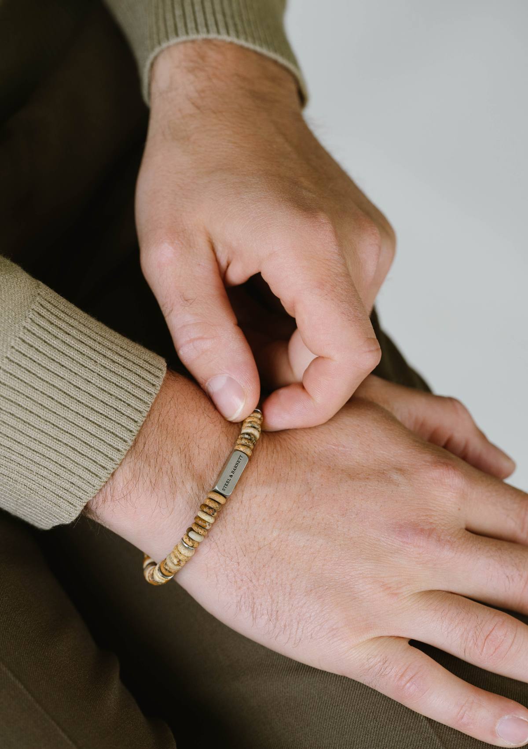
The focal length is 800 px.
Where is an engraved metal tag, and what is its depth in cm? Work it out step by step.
Position in the image: (231, 472)
Edges: (220, 493), (242, 452)
Apparent size = √((242 − 220)² + (493 − 452)²) = 47 px
Real size ≈ 1.6 cm
Depth = focal length × real size ÷ apparent size = 800 × 1.6 ÷ 47 = 27.2 cm
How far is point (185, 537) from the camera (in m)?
0.272
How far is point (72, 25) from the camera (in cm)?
35.0
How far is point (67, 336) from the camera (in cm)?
26.5
